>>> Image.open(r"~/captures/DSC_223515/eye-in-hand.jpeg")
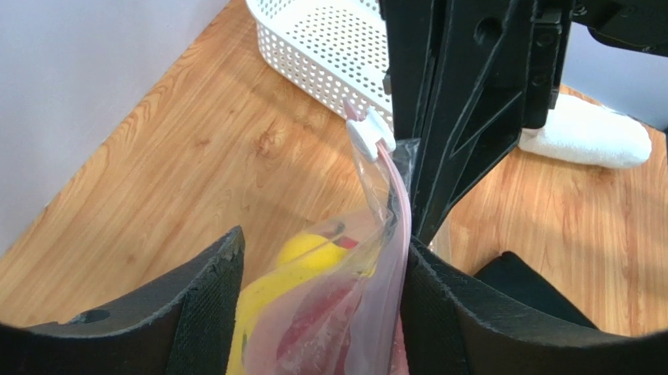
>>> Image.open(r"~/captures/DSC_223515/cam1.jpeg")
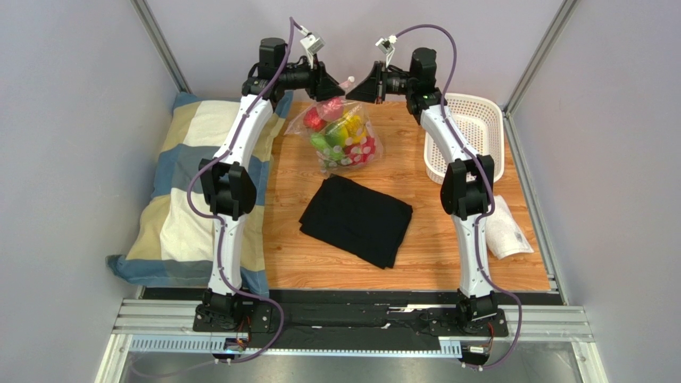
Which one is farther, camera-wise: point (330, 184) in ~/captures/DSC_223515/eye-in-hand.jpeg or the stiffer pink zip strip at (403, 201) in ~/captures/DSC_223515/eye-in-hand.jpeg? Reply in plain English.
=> Looks like point (330, 184) in ~/captures/DSC_223515/eye-in-hand.jpeg.
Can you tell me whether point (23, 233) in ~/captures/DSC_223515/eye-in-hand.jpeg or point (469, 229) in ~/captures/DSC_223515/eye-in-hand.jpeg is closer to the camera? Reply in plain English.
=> Point (23, 233) in ~/captures/DSC_223515/eye-in-hand.jpeg, by the look of it.
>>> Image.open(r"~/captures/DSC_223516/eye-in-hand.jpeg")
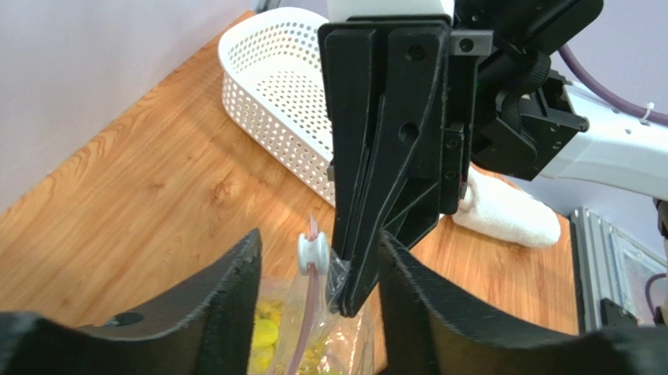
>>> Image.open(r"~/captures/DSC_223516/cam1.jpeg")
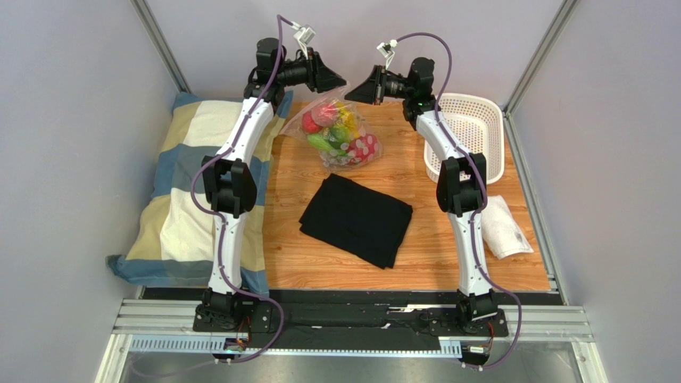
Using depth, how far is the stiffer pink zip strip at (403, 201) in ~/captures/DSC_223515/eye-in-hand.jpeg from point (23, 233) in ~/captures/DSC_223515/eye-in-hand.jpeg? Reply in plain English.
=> They're about 392mm apart.
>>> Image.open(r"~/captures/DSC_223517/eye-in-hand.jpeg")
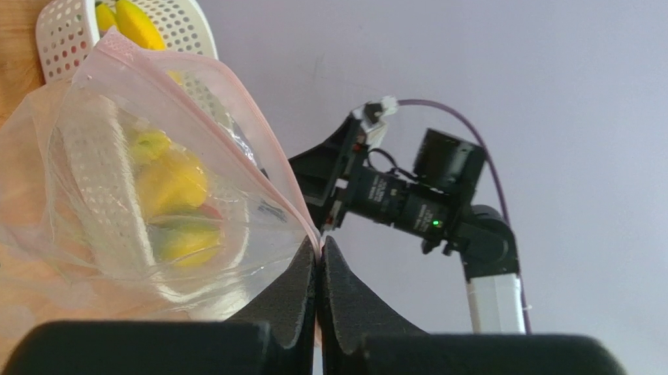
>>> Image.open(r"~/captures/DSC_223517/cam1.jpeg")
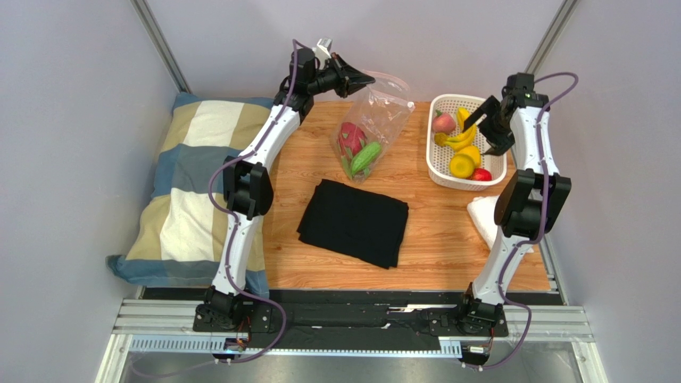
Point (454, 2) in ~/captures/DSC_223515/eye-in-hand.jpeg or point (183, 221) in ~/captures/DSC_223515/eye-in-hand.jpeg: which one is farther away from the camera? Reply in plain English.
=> point (183, 221) in ~/captures/DSC_223515/eye-in-hand.jpeg
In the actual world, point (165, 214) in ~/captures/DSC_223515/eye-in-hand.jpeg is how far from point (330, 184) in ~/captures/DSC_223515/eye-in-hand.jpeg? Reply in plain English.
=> 182mm
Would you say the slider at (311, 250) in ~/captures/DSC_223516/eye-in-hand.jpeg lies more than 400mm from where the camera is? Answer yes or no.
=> no
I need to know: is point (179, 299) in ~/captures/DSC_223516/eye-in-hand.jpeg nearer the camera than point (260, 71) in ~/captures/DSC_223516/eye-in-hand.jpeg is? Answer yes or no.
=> yes
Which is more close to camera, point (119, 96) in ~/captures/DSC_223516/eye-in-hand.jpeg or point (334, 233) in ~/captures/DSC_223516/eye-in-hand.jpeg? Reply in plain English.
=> That would be point (334, 233) in ~/captures/DSC_223516/eye-in-hand.jpeg.
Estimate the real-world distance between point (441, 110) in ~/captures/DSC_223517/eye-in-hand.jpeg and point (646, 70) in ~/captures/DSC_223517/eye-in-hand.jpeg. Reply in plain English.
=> Close to 281mm.
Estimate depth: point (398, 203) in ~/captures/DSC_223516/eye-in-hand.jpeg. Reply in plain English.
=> Roughly 204mm from the viewpoint.
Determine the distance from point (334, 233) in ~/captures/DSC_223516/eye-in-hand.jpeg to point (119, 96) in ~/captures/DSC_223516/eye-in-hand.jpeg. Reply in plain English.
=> Approximately 389mm.
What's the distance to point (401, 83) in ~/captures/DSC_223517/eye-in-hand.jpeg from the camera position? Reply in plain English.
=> 656mm from the camera.
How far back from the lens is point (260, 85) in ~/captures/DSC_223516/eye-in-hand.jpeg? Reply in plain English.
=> I'd say 620mm.
